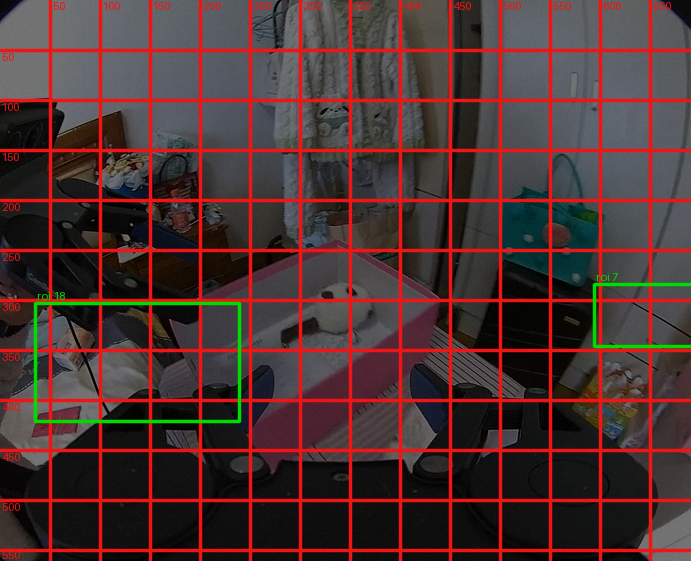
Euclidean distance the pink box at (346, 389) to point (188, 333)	9.0 inches
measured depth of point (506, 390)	15.8 inches
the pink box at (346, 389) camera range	13.3 inches
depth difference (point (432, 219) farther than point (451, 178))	19.6 inches
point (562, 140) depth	28.2 inches
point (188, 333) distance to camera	15.9 inches
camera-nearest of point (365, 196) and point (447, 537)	point (447, 537)
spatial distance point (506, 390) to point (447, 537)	17.0 inches
